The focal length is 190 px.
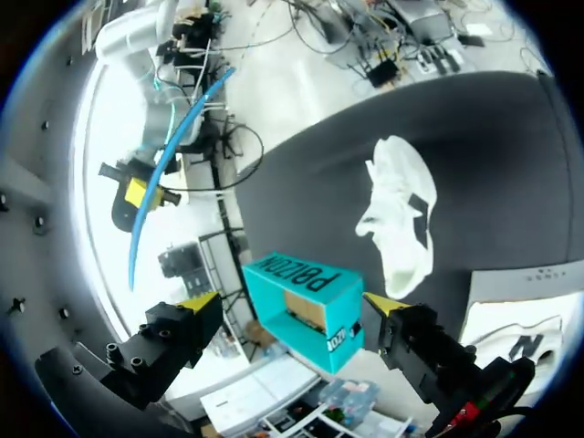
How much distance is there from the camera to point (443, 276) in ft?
0.994

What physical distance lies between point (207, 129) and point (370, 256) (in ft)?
7.414

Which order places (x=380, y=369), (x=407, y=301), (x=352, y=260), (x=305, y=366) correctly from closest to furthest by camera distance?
(x=407, y=301), (x=352, y=260), (x=380, y=369), (x=305, y=366)

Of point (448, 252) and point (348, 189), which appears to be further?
point (348, 189)

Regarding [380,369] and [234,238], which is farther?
[234,238]

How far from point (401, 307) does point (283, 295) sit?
2.574 ft

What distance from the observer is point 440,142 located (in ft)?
0.827

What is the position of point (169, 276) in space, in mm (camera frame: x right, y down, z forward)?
(-1727, 716, 2211)

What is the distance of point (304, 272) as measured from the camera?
55.0 cm

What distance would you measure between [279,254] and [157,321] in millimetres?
687

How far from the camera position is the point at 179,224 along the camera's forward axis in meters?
2.566

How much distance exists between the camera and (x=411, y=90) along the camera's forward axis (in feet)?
0.838

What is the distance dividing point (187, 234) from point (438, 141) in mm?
3068

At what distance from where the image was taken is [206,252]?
2890mm

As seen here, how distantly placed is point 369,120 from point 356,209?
210 millimetres

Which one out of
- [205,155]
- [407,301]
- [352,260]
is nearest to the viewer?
[407,301]

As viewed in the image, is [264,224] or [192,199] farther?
[192,199]

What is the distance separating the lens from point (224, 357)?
8.928 feet

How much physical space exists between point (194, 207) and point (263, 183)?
248.3 centimetres

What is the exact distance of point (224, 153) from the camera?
98.13 inches

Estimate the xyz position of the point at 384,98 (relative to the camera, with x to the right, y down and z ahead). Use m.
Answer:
(0.189, -0.263, 0.304)

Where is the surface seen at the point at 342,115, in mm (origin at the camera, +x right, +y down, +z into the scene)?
(116, -259, 394)

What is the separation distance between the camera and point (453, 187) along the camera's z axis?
0.256m
